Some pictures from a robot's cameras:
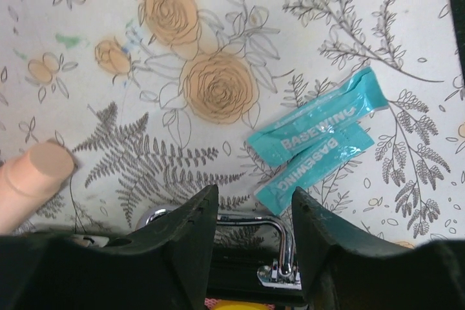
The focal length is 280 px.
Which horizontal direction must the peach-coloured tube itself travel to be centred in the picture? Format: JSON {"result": "right"}
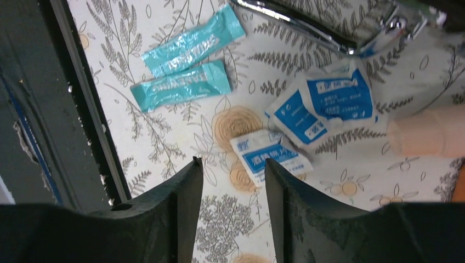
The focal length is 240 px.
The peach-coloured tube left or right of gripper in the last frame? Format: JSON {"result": "right"}
